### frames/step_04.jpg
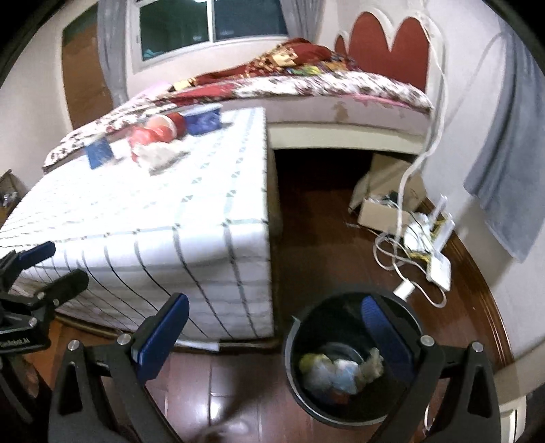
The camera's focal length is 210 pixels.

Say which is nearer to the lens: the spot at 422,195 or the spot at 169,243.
The spot at 169,243 sits closer.
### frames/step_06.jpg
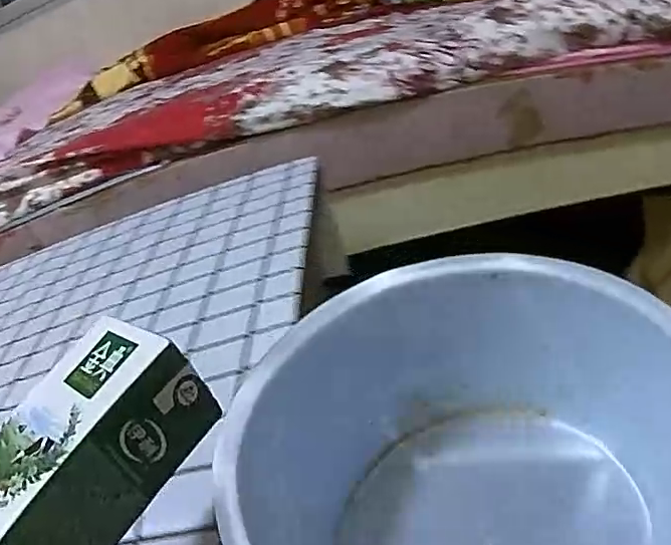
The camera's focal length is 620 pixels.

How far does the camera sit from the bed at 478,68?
The depth is 743 mm.
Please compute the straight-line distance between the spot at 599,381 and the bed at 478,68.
Approximately 707 mm.
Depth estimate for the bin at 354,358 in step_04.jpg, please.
The bin at 354,358 in step_04.jpg sits about 431 mm away.
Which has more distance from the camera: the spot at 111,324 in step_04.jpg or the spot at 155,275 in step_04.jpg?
The spot at 111,324 in step_04.jpg is deeper.
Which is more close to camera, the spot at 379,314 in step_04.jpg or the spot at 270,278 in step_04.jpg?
I'd say the spot at 379,314 in step_04.jpg.
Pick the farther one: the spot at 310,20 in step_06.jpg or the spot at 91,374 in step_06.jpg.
The spot at 310,20 in step_06.jpg is the farther one.
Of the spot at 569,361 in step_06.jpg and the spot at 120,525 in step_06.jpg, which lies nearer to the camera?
The spot at 569,361 in step_06.jpg is in front.
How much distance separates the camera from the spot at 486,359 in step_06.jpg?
118 mm.
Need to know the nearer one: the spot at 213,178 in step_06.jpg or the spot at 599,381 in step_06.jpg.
The spot at 599,381 in step_06.jpg, by the look of it.
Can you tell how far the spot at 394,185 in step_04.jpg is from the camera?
It's roughly 835 mm from the lens.
